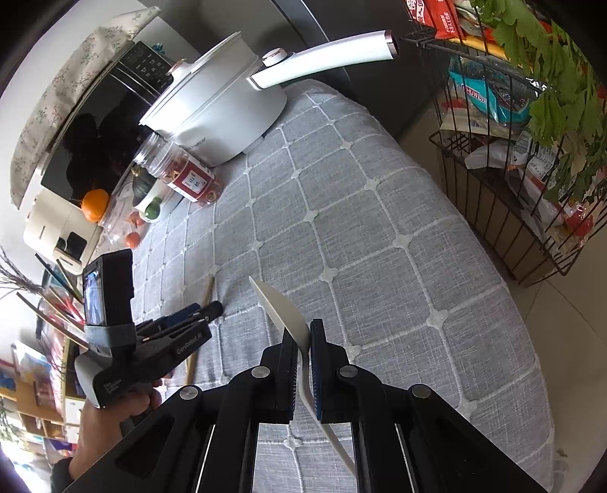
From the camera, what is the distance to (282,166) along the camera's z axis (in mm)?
292

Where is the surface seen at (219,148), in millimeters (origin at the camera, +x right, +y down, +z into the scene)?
(-137, -191, 323)

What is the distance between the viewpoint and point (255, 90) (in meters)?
0.272

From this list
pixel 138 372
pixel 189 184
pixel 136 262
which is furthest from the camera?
pixel 136 262

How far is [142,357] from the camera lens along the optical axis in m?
0.130

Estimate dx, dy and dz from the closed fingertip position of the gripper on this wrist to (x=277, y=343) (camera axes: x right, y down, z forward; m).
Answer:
(-0.026, 0.033, 0.076)

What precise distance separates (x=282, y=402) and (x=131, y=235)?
59.2cm

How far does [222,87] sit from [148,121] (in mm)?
131

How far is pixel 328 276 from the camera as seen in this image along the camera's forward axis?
8.11 inches

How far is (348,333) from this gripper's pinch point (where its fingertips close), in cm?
6.2

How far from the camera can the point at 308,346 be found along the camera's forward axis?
10.9 centimetres

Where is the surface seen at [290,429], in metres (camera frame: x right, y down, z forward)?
(-0.013, 0.142, 0.168)

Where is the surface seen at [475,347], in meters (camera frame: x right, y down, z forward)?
(0.118, 0.056, 0.123)

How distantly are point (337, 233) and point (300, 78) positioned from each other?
426 mm

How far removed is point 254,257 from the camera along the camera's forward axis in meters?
0.260

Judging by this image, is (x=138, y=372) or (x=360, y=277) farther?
(x=360, y=277)

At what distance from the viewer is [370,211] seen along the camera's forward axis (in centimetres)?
20.7

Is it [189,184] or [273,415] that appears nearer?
[273,415]

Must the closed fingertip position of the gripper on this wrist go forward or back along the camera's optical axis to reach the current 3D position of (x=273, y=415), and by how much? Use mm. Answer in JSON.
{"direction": "back", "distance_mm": 64}

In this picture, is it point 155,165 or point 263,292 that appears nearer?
point 263,292

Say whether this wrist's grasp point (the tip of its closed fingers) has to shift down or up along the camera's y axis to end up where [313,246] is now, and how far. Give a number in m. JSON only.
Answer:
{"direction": "up", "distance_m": 0.056}

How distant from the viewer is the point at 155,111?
229 millimetres

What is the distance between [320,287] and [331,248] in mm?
37

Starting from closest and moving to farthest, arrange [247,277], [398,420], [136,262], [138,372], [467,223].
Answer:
[398,420] → [138,372] → [467,223] → [247,277] → [136,262]

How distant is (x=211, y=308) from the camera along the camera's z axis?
9.75 inches

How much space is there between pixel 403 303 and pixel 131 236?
0.597 metres

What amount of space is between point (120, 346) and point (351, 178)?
0.258m
